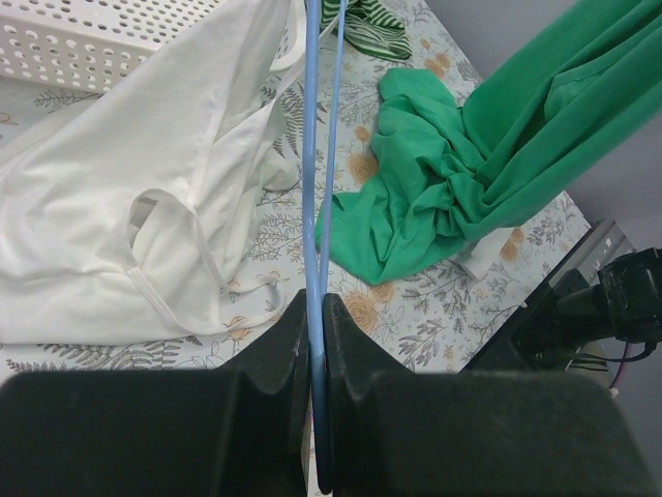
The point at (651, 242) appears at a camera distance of 67 cm.
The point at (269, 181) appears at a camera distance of 39 cm.
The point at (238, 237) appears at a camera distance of 35 cm.
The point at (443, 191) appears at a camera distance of 44 cm.
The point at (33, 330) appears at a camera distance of 26 cm.
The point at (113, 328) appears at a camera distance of 28 cm.
